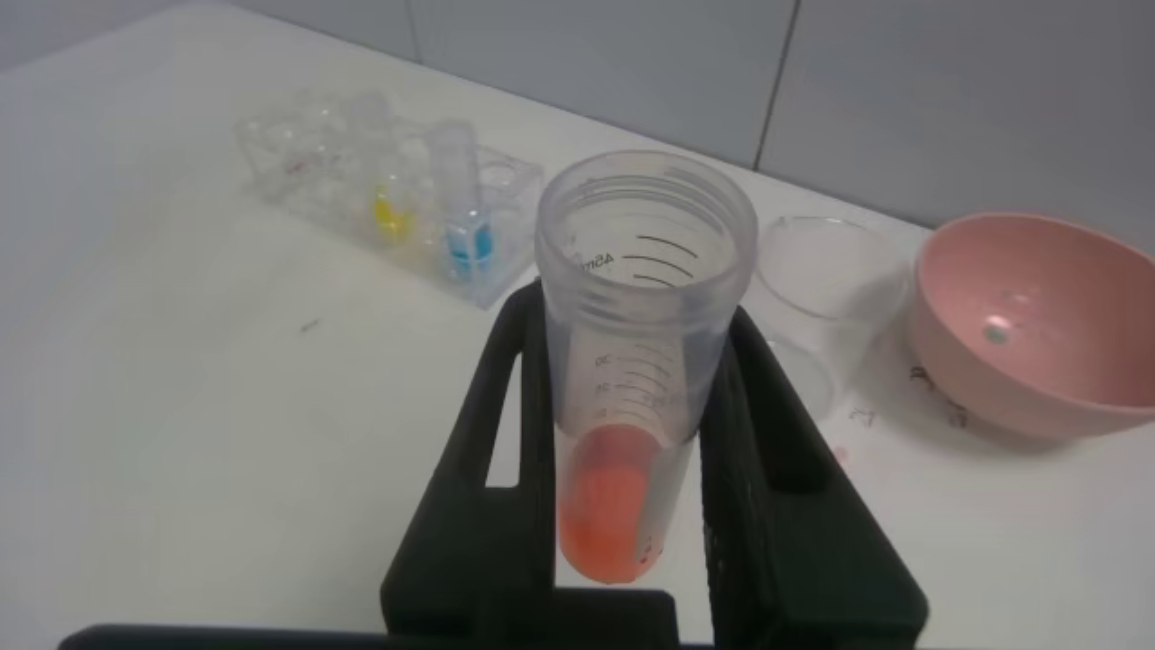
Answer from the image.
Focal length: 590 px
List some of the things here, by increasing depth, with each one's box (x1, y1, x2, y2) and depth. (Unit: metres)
- test tube with blue liquid: [424, 121, 493, 282]; 0.360 m
- pink bowl: [911, 213, 1155, 439]; 0.384 m

